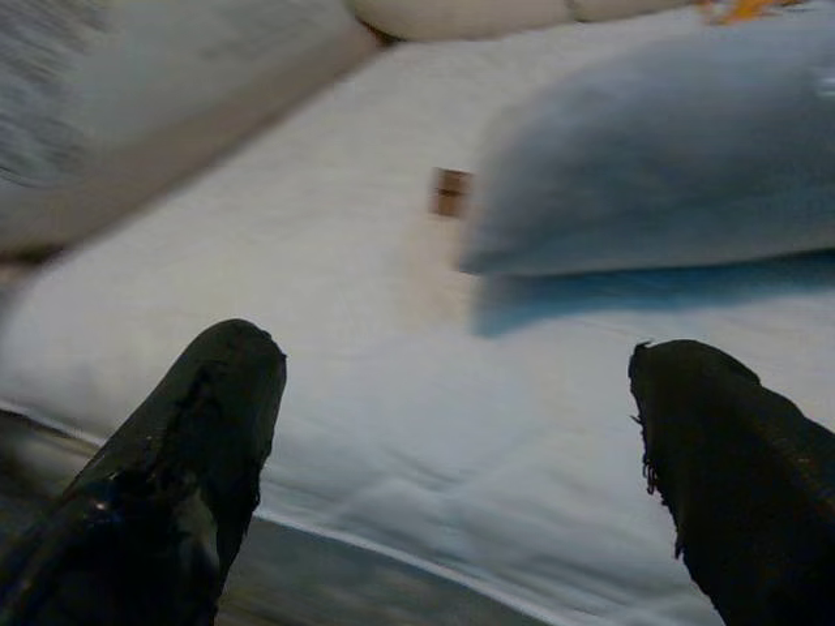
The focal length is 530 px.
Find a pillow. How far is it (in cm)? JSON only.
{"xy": [680, 153], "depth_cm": 32.2}
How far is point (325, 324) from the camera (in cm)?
44.3
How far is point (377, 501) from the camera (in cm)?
34.5
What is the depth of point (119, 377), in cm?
44.8
